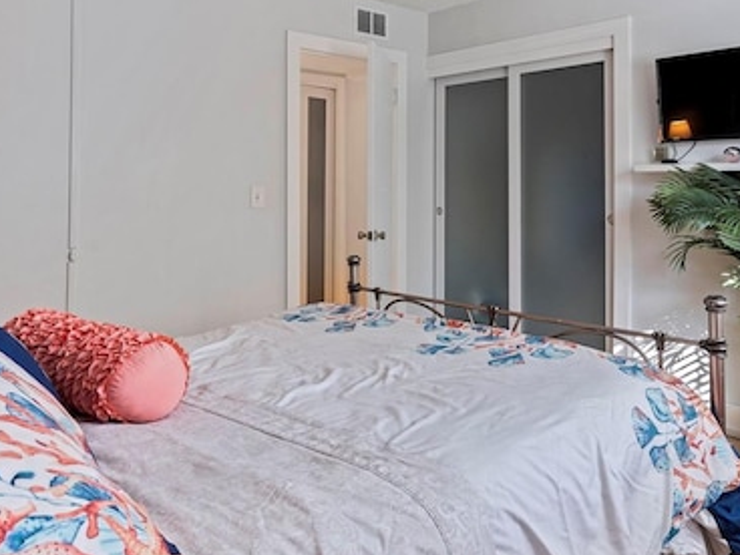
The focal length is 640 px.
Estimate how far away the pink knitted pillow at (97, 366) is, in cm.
136.1
